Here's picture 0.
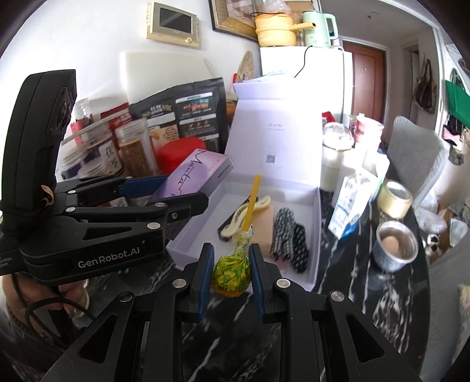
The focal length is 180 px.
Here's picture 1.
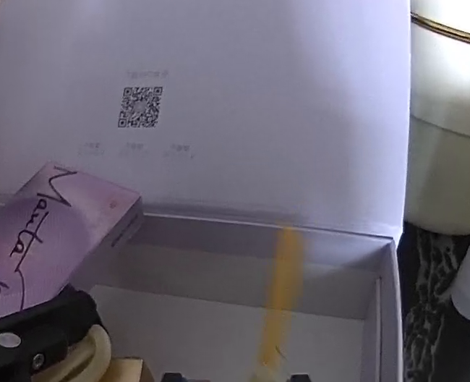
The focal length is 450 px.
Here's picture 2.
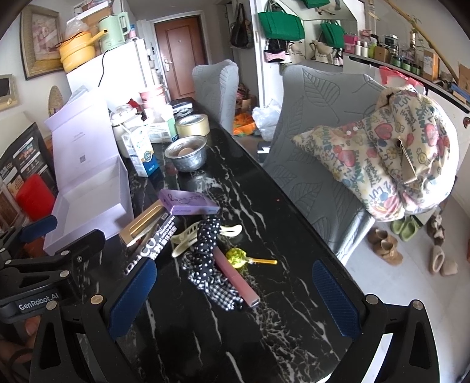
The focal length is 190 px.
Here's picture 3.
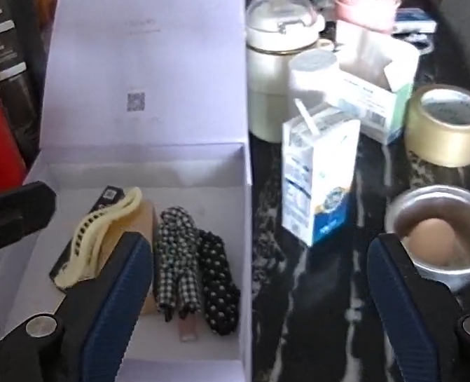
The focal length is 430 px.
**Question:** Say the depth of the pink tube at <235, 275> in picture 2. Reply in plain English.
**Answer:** 8.3 inches, roughly.

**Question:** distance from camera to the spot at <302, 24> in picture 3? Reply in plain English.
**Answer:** I'd estimate 15.6 inches.

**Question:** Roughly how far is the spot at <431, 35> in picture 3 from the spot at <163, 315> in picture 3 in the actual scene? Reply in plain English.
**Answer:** It comes to 26.2 inches.

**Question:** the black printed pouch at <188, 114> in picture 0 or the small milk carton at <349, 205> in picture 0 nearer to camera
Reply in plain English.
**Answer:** Pretty sure it's the small milk carton.

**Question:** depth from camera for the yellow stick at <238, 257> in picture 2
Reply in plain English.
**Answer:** It's roughly 9.1 inches from the lens.

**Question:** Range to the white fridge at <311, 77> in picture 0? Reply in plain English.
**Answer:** Looks like 28.0 inches.

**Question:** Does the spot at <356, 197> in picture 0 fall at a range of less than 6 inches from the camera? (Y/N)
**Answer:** N.

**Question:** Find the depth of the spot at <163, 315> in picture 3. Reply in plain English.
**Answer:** Roughly 12.7 inches from the viewpoint.

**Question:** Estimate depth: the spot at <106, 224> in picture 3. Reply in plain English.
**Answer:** 14.2 inches or so.

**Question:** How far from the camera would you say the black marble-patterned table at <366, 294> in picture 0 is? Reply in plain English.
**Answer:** It's 8.0 inches away.

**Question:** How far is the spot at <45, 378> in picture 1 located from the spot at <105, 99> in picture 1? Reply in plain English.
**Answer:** ~4.8 inches

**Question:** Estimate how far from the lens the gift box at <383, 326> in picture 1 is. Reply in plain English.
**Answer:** It's roughly 6.0 inches from the lens.

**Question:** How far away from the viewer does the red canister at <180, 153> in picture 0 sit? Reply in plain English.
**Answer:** That's 12.6 inches.

